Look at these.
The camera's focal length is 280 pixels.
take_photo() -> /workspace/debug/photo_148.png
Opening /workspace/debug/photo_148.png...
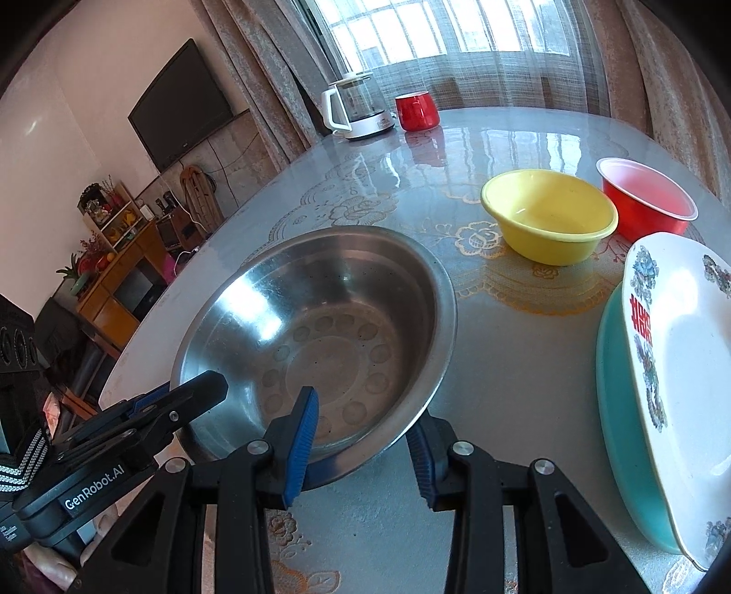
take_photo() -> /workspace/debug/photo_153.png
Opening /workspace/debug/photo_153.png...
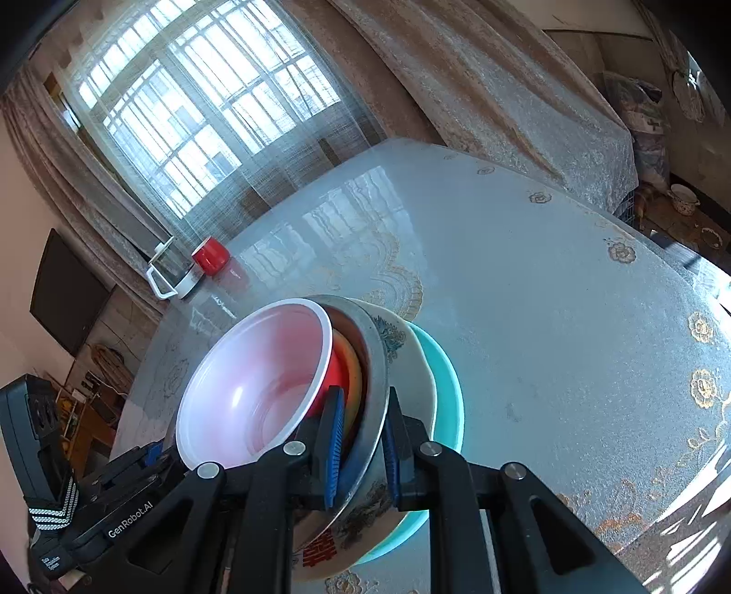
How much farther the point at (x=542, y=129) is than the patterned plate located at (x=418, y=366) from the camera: 486 mm.
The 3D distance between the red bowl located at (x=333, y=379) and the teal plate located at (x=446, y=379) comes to 74 mm.
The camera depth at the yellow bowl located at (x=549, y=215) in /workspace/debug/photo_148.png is 201 mm.
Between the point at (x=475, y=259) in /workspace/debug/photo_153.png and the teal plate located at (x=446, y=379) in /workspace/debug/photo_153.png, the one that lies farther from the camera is the point at (x=475, y=259) in /workspace/debug/photo_153.png.
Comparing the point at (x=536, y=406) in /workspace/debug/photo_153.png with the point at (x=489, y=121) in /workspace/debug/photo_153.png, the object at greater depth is the point at (x=489, y=121) in /workspace/debug/photo_153.png.
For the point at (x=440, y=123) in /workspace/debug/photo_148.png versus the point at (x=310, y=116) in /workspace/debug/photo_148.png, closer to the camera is the point at (x=440, y=123) in /workspace/debug/photo_148.png.
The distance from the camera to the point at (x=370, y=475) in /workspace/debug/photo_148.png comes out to 132 mm.
